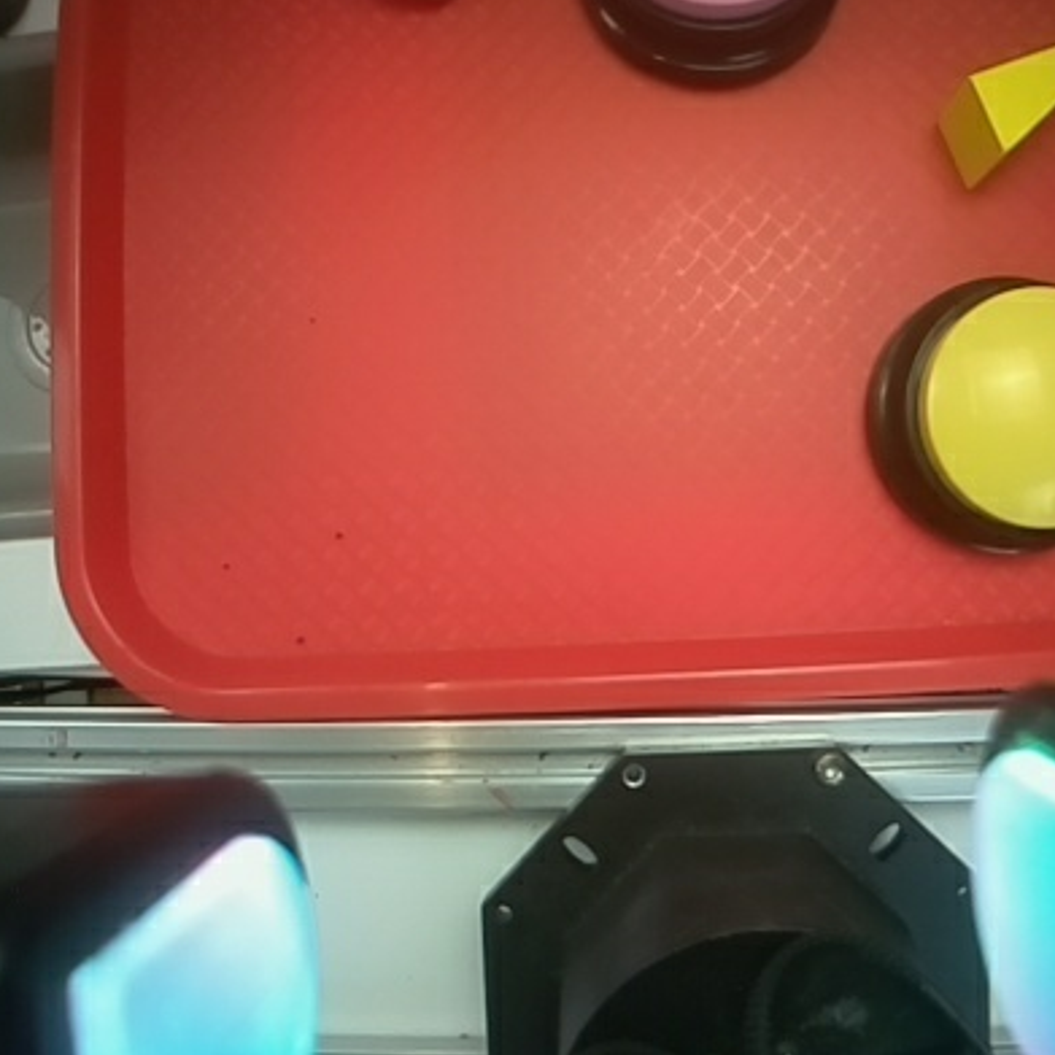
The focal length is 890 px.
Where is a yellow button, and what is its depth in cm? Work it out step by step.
Location: (1040, 389)
Endpoints: (1038, 287), (1038, 527)
Size in the image = 527 - 287 = 240 px
Real size ≈ 7.1 cm
Depth = focal length · real size / size in the image = 890 · 7.1 / 240 = 26.3 cm
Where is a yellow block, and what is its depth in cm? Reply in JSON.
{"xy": [1010, 98], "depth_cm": 26.6}
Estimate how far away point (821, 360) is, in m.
0.29
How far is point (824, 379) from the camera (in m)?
0.29
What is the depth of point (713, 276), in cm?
29.3
